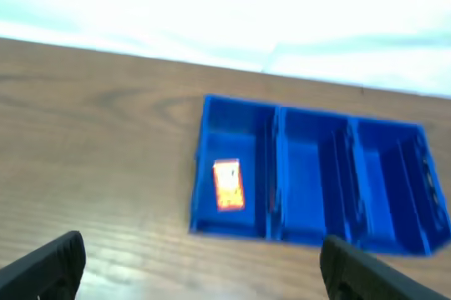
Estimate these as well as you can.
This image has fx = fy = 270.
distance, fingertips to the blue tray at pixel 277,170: 0.235 m.
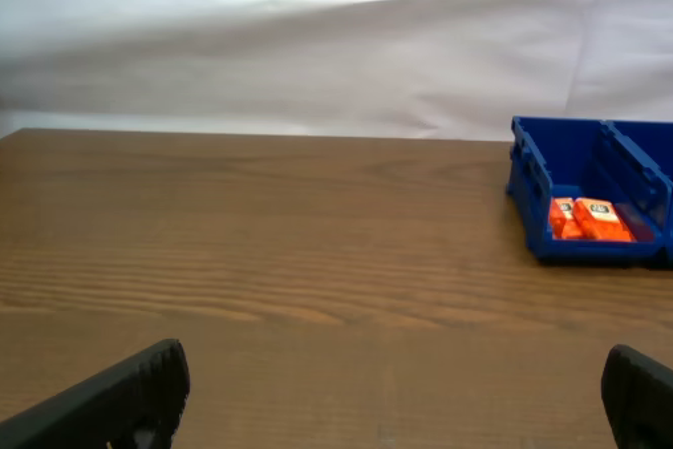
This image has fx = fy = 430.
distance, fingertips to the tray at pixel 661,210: 0.338 m.
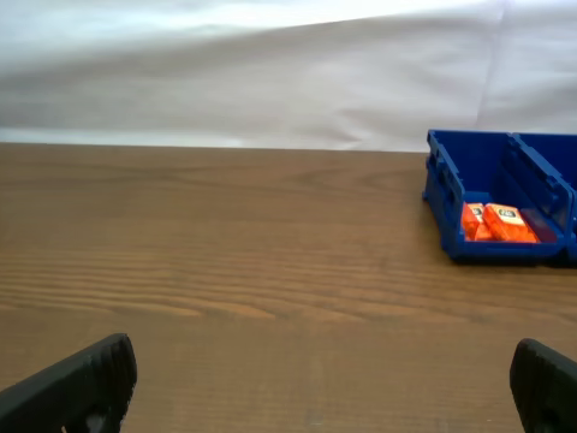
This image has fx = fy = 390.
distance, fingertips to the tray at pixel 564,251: 0.346 m.
